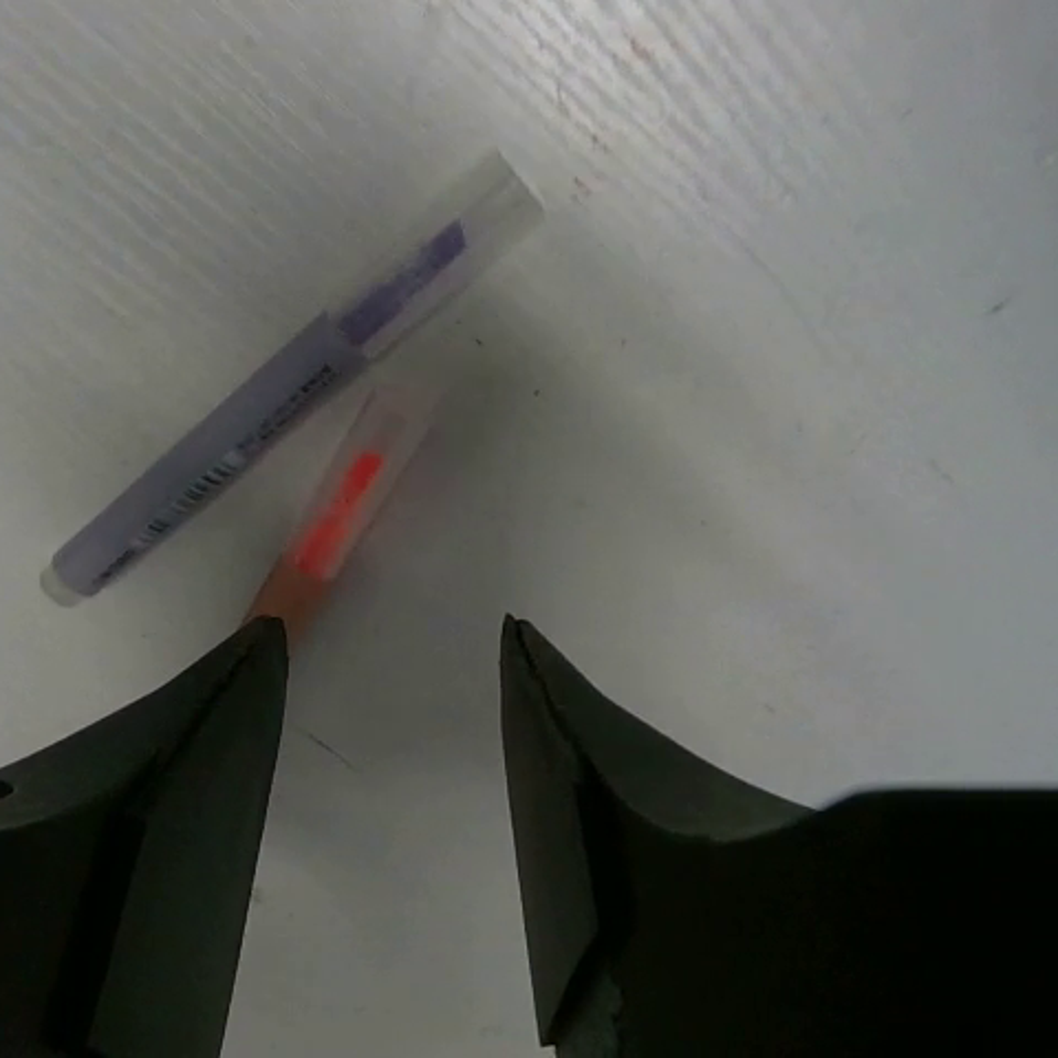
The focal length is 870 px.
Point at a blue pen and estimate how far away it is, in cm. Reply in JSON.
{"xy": [488, 210], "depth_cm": 14.4}
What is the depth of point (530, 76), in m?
0.136
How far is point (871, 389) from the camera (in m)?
0.157
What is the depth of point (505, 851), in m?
0.209
